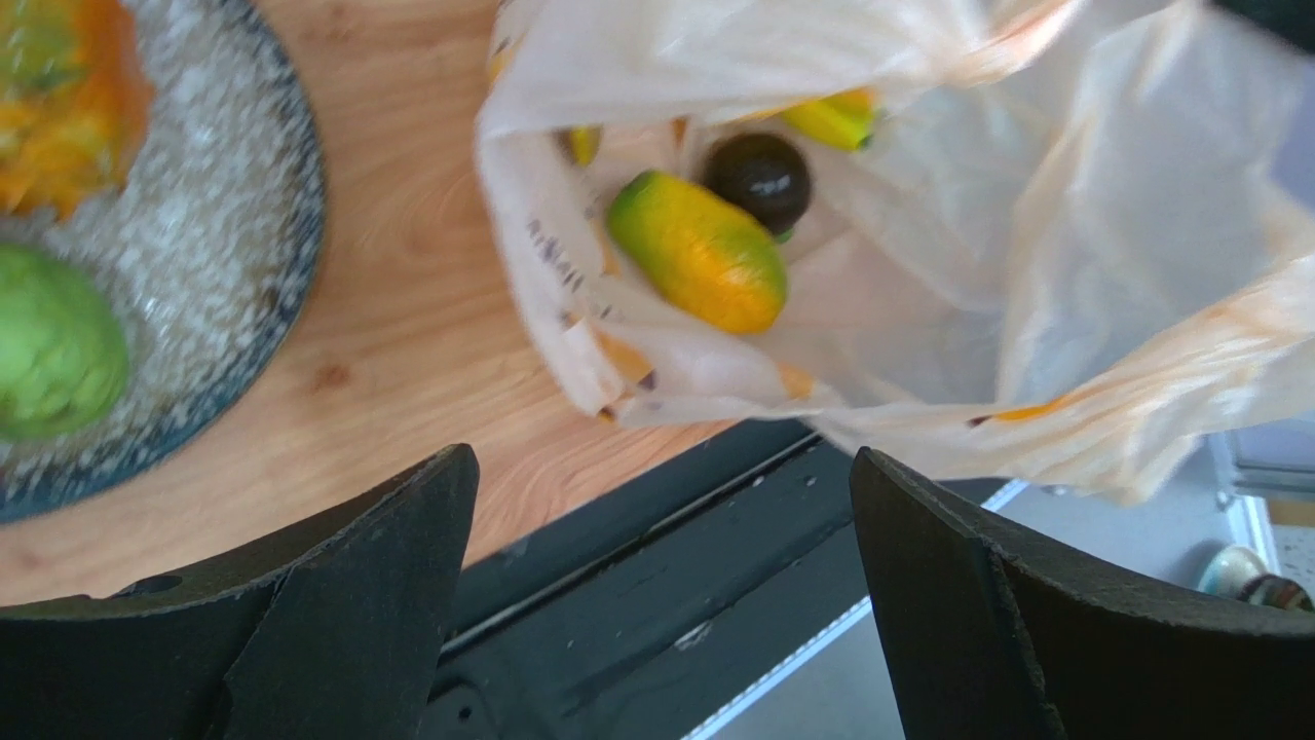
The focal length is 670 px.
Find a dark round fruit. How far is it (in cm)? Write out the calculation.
Position in the image: (759, 173)
Edge pixels: (719, 145), (807, 208)
Size in pixels = sqrt((807 - 719)^2 + (208 - 145)^2) = 108 px
Real size: about 5.7 cm
Depth = focal length * real size / size in pixels = 670 * 5.7 / 108 = 35.4 cm
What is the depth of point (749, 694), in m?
0.42
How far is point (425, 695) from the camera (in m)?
0.12
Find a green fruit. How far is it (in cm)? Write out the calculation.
Position in the image: (55, 342)
Edge pixels: (65, 263), (65, 435)
Size in pixels = 435 - 263 = 172 px
Real size: about 6.0 cm
Depth = focal length * real size / size in pixels = 670 * 6.0 / 172 = 23.4 cm
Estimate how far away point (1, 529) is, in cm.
26.1
